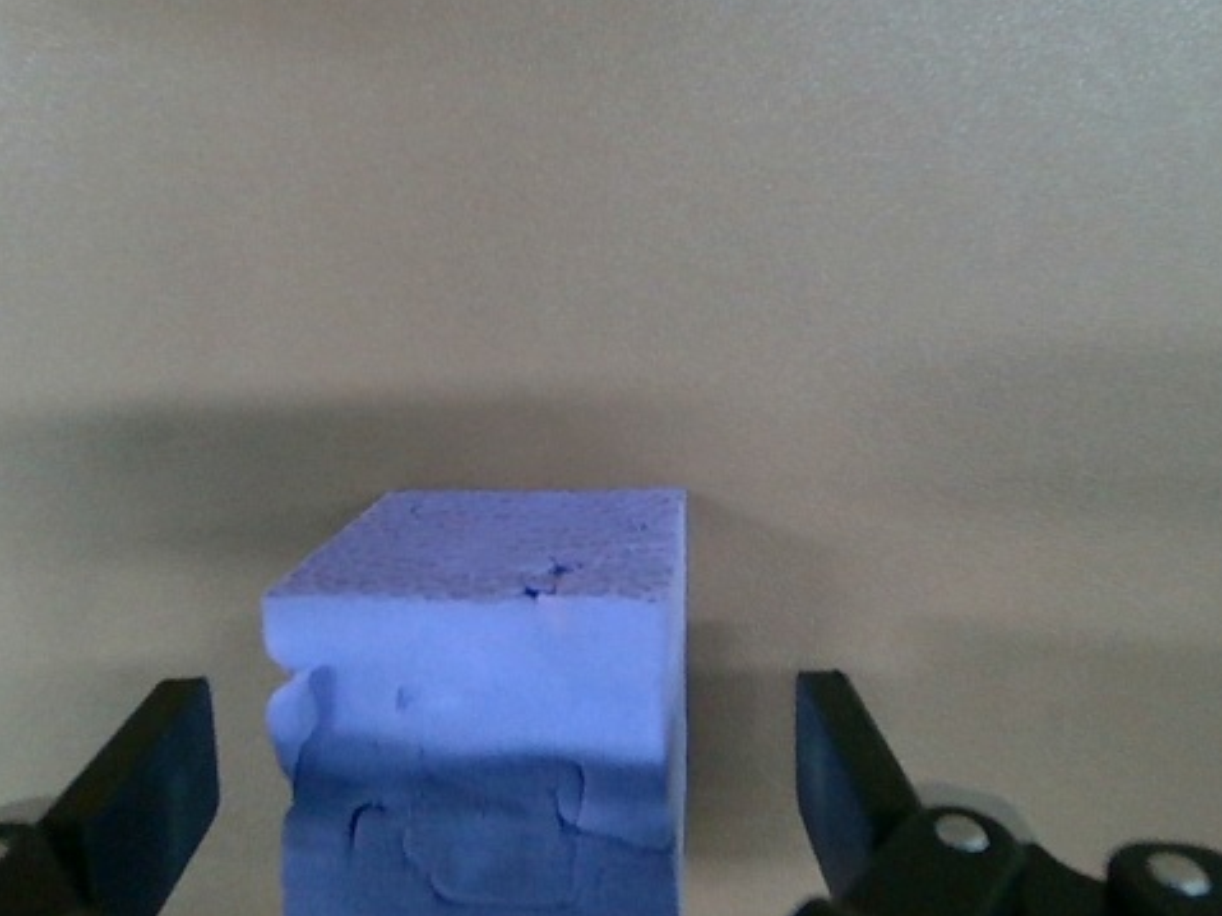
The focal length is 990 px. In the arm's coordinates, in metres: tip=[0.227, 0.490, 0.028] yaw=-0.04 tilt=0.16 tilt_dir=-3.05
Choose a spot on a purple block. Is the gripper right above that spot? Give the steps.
Purple block: pixel (480, 697)
Going straight down, the gripper lands at: (507, 689)
Error right in the image: about 0.004 m
Error up in the image: about 0.017 m
Image right, in the arm's axes = (cos(yaw), sin(yaw)) = (cos(-0.04), sin(-0.04)) = (0.999, -0.040)
Image up, in the arm's axes = (-sin(yaw), cos(yaw)) = (0.040, 0.999)
Move = error right * image right + error up * image up = 0.004 * (0.999, -0.040) + 0.017 * (0.040, 0.999) = (0.005, 0.017) m
Goal = tip + move = (0.227, 0.490) + (0.005, 0.017) = (0.232, 0.507) m
Distance to move = sqrt(0.005^2 + 0.017^2) = 0.018 m
Lined up (within 0.02 m)? 0.018 < 0.02, so yes
